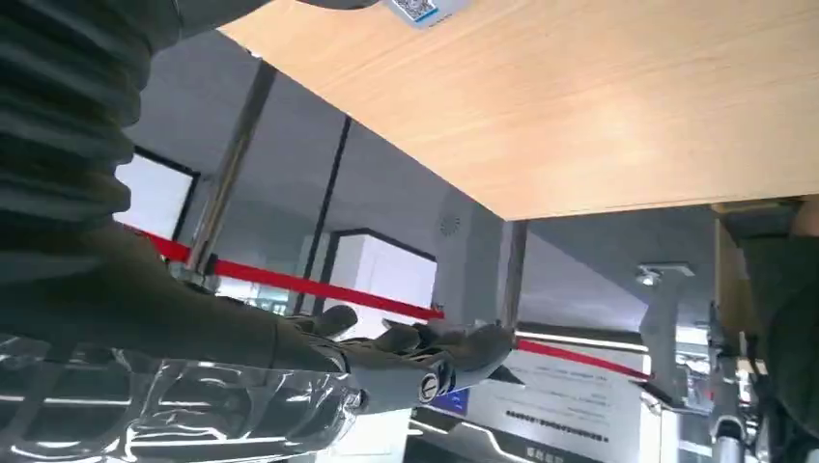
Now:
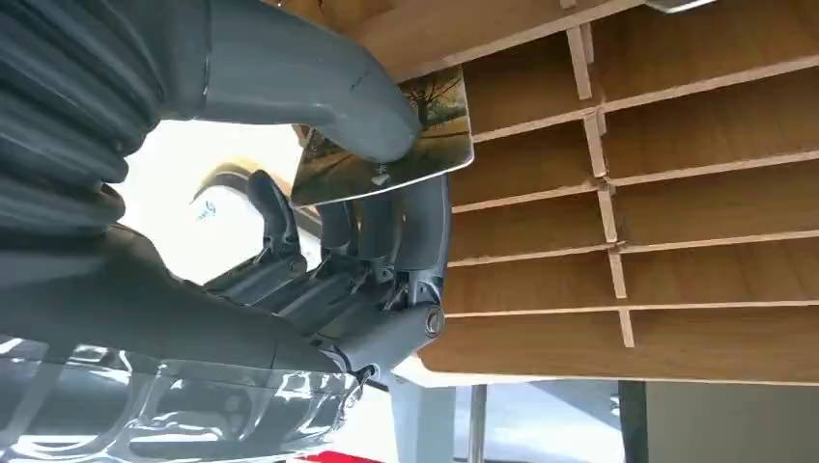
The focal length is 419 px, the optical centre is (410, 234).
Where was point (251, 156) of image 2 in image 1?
out of view
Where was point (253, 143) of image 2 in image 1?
out of view
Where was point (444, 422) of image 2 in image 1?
[490, 272]
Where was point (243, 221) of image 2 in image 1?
out of view
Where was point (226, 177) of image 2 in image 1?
out of view
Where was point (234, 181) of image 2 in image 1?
out of view
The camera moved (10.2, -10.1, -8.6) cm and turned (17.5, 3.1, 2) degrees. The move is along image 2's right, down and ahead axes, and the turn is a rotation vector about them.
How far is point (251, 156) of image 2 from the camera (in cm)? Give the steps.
Same point in image 1: out of view, so can't triangulate
Depth by eye ≈ 31.2 cm
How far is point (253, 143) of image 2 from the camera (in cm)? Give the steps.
Same point in image 1: out of view, so can't triangulate
Depth by eye ≈ 30.1 cm
